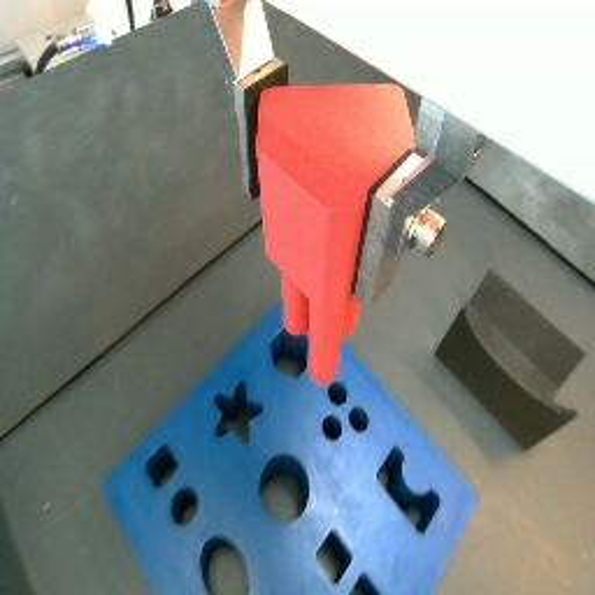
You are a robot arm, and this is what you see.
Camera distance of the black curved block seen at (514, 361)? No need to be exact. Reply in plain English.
17 inches or so.
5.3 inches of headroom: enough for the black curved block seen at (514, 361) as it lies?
yes
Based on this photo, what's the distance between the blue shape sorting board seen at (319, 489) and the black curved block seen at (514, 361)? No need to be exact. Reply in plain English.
11 inches
